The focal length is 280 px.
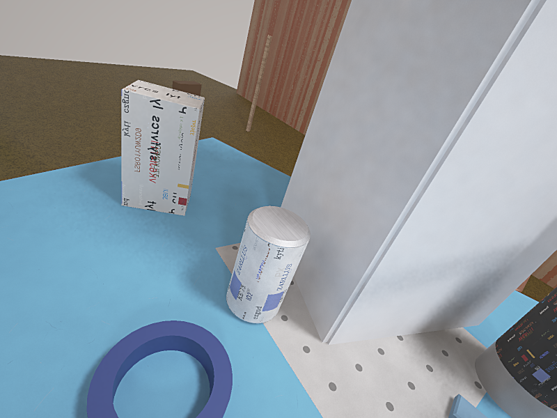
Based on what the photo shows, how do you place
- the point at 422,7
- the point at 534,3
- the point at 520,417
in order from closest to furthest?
the point at 534,3
the point at 422,7
the point at 520,417

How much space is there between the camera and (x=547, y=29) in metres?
0.169

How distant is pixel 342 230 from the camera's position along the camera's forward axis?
1.007 ft

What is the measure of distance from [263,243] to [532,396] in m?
0.327

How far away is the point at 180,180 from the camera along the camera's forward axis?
414 mm

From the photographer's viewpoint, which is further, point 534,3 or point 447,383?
point 447,383

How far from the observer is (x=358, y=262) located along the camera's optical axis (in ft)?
0.915

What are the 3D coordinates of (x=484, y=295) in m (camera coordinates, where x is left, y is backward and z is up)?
(-0.269, -0.371, -0.113)

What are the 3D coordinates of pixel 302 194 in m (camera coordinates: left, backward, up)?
(-0.034, -0.399, 0.020)

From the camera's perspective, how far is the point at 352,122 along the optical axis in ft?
0.998

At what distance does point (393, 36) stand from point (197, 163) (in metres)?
0.456

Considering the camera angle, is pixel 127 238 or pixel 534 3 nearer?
pixel 534 3

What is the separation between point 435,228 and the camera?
25.4cm

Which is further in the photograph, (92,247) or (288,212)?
(92,247)

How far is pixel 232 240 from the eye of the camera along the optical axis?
1.422ft

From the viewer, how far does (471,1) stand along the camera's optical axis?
7.55 inches

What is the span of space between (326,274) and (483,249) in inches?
6.57

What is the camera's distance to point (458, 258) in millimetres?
296

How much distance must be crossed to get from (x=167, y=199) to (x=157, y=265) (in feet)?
0.381

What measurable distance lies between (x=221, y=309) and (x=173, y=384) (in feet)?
0.294

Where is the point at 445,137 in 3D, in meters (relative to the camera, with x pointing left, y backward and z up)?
(-0.119, -0.202, 0.051)

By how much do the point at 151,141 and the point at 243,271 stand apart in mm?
222

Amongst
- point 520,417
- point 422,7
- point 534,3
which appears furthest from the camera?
point 520,417
